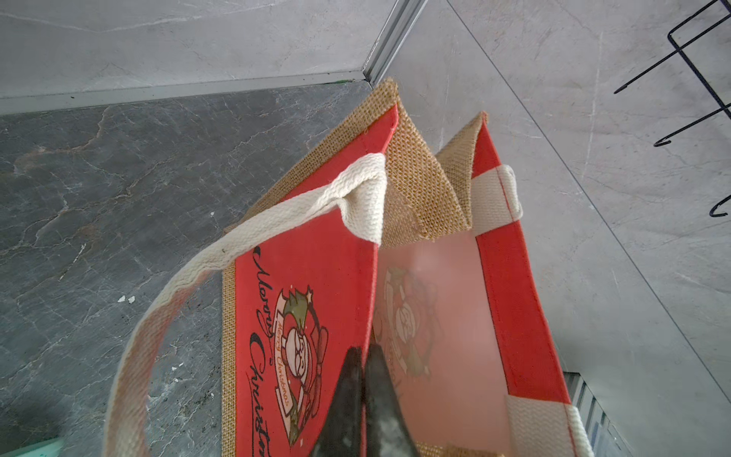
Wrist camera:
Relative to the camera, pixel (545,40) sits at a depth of 0.362m.
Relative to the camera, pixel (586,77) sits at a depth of 0.347m.
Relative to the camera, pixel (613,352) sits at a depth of 0.440m.
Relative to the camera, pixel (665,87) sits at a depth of 0.304m.
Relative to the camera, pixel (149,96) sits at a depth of 0.325m.
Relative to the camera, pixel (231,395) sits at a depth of 0.199m.
